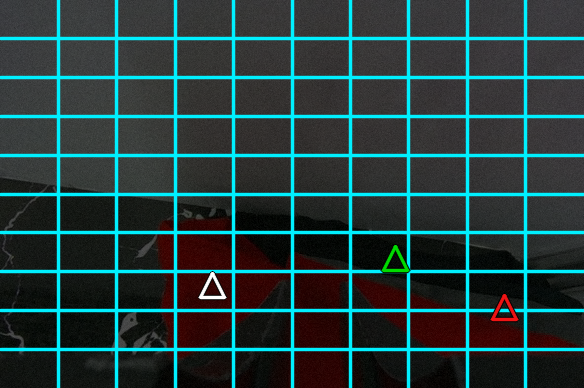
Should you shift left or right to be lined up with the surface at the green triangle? Looks like right.
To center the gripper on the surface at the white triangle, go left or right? Going by the photo, left.
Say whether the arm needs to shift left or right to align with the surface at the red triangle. I'd say right.
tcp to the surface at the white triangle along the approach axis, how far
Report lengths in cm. Estimated 1.7 centimeters.
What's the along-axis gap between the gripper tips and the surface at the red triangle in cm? 4.3 centimeters in the pointing direction.
